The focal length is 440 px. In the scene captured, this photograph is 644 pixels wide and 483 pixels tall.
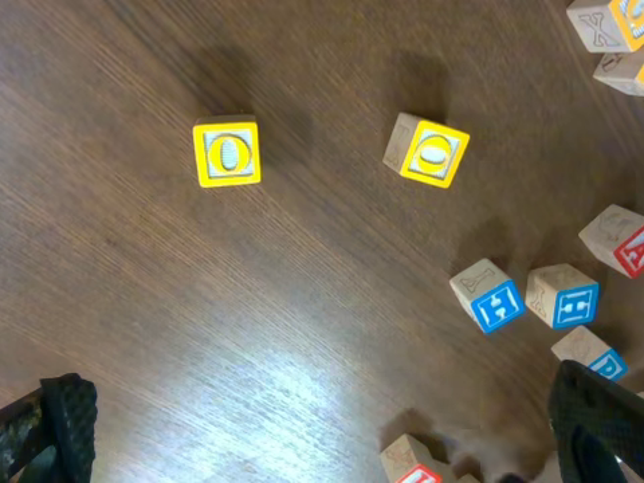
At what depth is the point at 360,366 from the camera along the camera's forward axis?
12.44 inches

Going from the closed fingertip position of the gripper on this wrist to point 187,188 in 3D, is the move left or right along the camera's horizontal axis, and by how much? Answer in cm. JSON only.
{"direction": "left", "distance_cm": 7.2}

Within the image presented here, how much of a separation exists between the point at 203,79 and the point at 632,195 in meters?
0.29

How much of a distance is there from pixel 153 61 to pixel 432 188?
172mm

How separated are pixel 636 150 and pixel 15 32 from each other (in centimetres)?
36.0

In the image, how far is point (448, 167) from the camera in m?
0.23

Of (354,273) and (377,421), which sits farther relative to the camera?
(377,421)

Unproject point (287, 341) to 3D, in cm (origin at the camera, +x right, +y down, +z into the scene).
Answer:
(-2.3, 6.8, 29.6)

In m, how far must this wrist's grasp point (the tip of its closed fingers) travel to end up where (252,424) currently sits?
0.25

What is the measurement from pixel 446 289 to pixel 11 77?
0.915 feet

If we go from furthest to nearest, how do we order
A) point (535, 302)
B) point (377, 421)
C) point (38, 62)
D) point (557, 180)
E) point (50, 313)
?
1. point (377, 421)
2. point (535, 302)
3. point (557, 180)
4. point (50, 313)
5. point (38, 62)

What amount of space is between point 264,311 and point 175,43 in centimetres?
16.4

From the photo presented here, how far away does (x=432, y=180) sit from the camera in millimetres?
235

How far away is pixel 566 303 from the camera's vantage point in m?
0.28

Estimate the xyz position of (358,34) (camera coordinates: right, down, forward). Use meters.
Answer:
(0.019, -0.108, 0.227)

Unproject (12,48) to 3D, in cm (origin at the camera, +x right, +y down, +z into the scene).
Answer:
(-14.7, -9.2, 20.1)

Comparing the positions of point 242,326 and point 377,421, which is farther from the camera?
point 377,421

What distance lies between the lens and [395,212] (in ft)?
0.89

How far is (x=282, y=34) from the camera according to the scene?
0.722 feet

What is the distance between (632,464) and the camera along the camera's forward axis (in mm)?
67

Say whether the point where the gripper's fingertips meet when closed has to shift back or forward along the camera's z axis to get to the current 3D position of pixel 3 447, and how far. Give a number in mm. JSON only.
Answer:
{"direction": "back", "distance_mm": 28}

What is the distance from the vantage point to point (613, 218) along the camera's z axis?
289mm

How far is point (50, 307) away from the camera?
0.841ft

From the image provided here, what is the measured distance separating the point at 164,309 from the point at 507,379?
0.27 meters

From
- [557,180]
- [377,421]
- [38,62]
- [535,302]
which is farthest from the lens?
[377,421]

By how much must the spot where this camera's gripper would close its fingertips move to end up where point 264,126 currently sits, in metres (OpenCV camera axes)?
(-0.027, -0.096, 0.142)

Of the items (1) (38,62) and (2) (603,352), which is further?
(2) (603,352)
